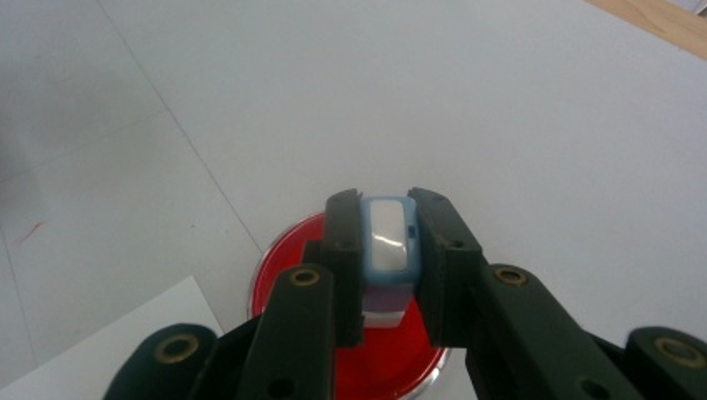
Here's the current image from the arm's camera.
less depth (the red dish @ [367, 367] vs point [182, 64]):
red dish @ [367, 367]
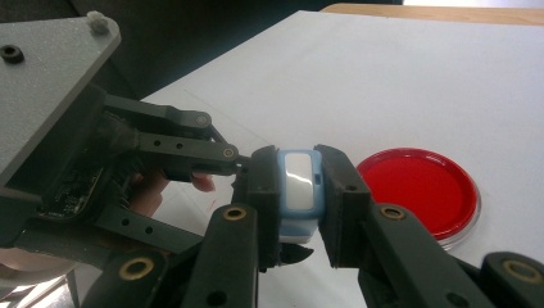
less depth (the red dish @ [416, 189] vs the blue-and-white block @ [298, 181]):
blue-and-white block
